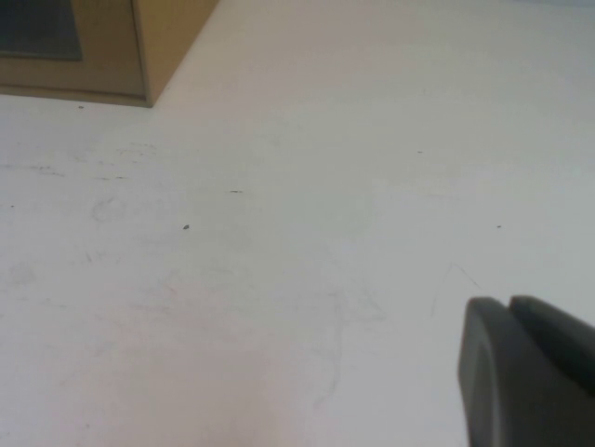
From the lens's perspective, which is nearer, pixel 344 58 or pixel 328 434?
pixel 328 434

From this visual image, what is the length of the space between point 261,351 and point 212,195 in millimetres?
132

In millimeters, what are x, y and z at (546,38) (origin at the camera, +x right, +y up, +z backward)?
(264, 197, -584)

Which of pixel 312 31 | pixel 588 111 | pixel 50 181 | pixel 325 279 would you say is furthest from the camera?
pixel 312 31

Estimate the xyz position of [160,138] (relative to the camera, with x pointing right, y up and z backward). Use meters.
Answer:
(-0.097, 0.069, -0.422)

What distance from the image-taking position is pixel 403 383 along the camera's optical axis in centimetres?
26.0

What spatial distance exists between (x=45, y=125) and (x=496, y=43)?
432 mm

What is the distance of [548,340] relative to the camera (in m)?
0.094

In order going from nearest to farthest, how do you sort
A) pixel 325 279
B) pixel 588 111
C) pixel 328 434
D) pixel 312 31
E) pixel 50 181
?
pixel 328 434 → pixel 325 279 → pixel 50 181 → pixel 588 111 → pixel 312 31

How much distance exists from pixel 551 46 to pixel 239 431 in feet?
1.677

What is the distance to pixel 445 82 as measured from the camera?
1.647ft

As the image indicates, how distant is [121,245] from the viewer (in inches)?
13.03

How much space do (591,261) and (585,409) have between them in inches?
11.28

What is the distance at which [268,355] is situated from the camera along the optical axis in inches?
10.67

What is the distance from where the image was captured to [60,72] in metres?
0.439

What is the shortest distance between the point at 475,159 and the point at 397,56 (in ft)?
0.604

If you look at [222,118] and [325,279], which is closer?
[325,279]

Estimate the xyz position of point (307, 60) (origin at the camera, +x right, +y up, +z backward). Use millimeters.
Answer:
(16, 160, -534)

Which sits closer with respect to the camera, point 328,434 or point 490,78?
point 328,434

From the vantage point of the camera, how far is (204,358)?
269mm

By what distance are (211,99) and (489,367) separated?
16.16 inches

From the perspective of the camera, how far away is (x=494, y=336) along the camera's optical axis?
96 millimetres

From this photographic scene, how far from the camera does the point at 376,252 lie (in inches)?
12.92
